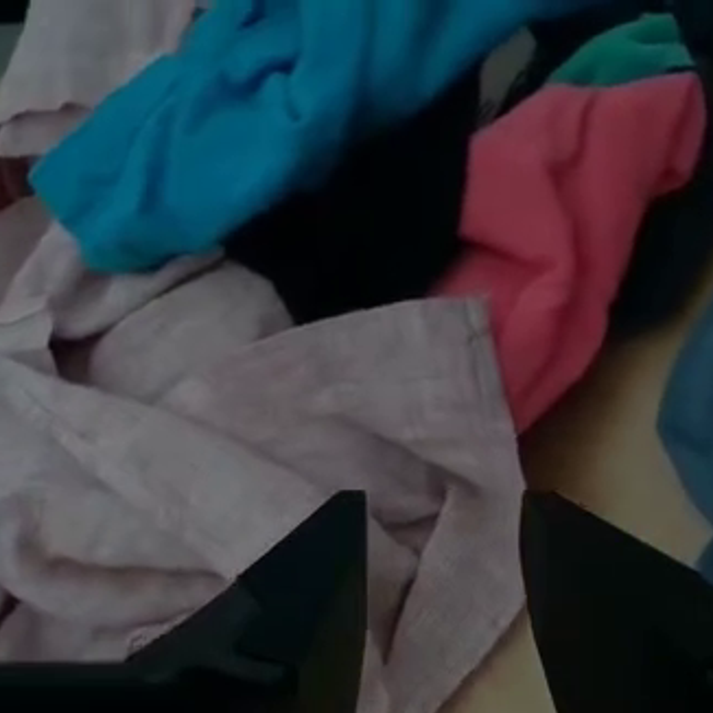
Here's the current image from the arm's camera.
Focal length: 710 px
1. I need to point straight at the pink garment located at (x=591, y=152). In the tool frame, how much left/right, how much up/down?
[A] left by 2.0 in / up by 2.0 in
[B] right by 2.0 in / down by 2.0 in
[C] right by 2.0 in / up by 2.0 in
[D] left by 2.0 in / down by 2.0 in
C
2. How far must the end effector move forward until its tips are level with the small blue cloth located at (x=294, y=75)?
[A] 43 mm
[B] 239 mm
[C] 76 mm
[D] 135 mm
D
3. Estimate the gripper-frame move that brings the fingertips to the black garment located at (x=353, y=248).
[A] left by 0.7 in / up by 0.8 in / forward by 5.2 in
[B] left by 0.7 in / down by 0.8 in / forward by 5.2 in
A
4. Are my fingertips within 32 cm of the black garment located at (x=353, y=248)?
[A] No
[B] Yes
B
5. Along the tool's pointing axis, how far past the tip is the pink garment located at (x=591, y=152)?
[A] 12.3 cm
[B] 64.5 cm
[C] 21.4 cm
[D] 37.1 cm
A
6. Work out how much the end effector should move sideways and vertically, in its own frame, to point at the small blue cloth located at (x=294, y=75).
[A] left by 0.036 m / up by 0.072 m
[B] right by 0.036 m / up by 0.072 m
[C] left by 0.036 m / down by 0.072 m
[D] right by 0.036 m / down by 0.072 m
A
